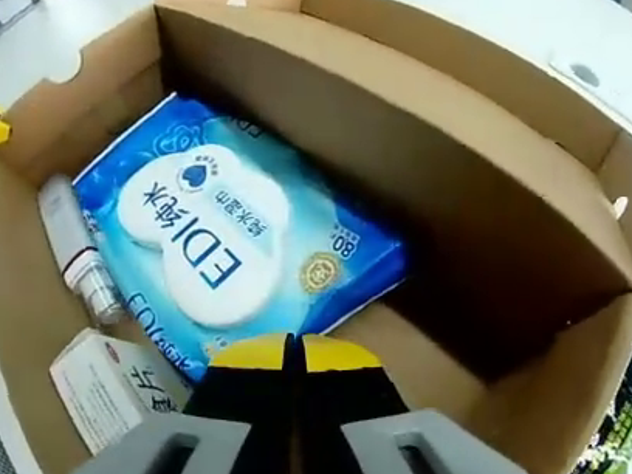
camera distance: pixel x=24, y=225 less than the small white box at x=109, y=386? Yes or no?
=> no
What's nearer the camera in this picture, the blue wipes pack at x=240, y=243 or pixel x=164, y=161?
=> the blue wipes pack at x=240, y=243
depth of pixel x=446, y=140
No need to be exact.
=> 89mm
